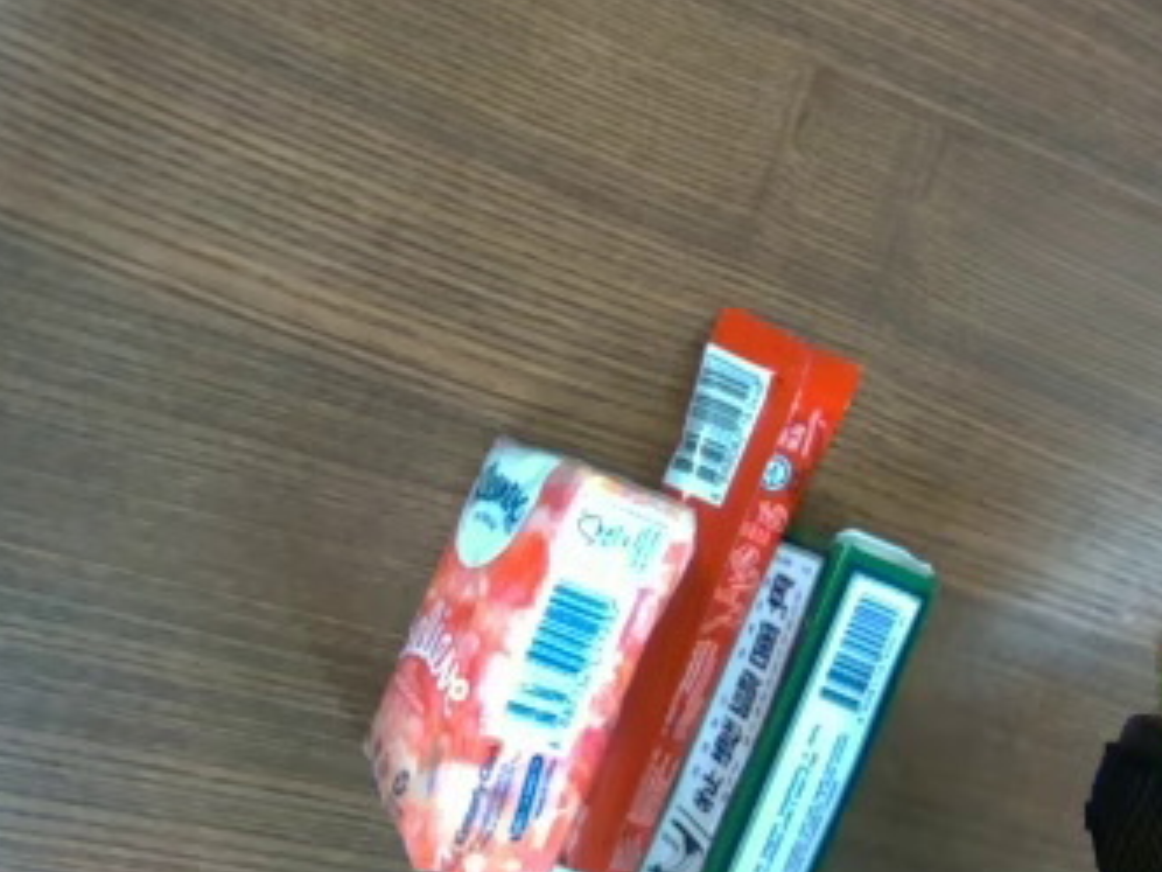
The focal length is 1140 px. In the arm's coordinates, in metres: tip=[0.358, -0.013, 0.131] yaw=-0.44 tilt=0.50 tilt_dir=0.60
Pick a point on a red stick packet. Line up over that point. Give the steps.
Red stick packet: at (771, 393)
Spot straight below the gripper: (348, 522)
Offset right in the image ≈ 0.091 m
Offset up in the image ≈ 0.026 m
Image right, in the arm's axes = (cos(yaw), sin(yaw)) = (cos(-0.44), sin(-0.44)) = (0.905, -0.426)
Image up, in the arm's axes = (-sin(yaw), cos(yaw)) = (0.426, 0.905)
Move = offset right × image right + offset up × image up = 0.091 × (0.905, -0.426) + 0.026 × (0.426, 0.905) = (0.093, -0.015) m
Target = tip + move = (0.358, -0.013) + (0.093, -0.015) = (0.451, -0.028) m
Length of the move = √(0.093² + (-0.015)²) = 0.094 m
Lined up to begin with (within 0.02 m)? 0.094 ≥ 0.02, so no
